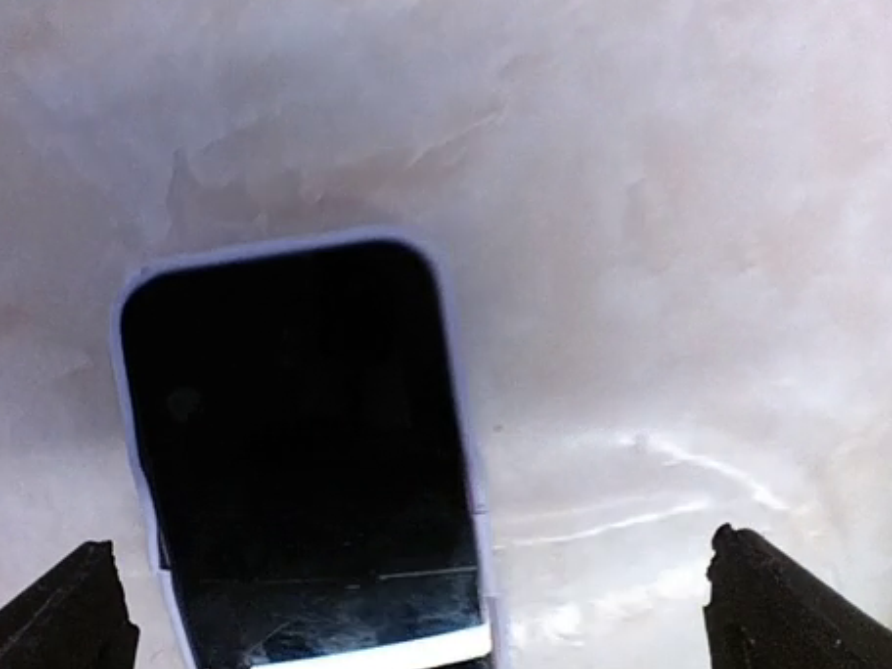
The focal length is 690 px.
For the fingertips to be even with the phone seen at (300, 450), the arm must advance 5 centimetres.
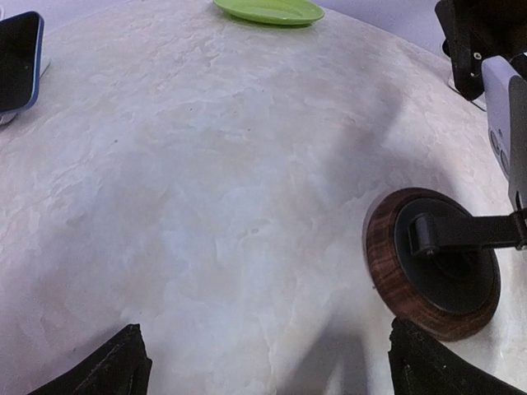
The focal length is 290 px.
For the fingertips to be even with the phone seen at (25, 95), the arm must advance 9 centimetres.
